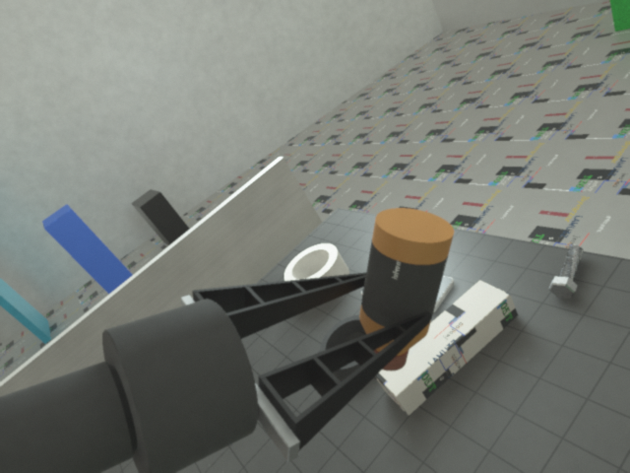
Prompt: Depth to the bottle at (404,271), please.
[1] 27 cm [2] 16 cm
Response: 1

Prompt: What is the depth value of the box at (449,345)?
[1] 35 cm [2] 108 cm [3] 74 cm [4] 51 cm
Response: 4

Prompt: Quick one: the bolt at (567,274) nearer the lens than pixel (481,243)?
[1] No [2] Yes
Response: 2

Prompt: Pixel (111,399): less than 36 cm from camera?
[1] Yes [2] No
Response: 1

